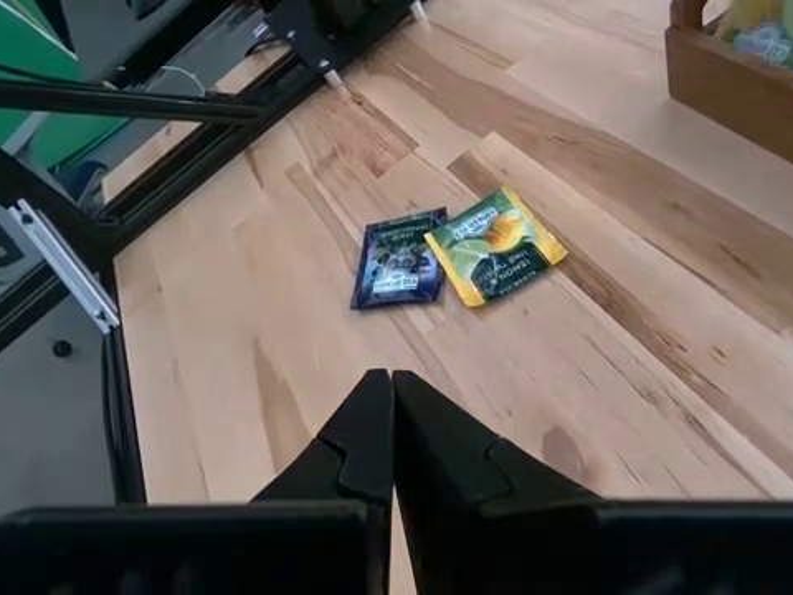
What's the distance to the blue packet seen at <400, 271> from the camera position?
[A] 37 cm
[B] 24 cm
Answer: A
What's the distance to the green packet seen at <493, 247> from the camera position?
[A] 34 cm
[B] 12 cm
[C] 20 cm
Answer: A
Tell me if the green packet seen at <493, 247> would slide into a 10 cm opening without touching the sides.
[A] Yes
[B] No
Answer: A
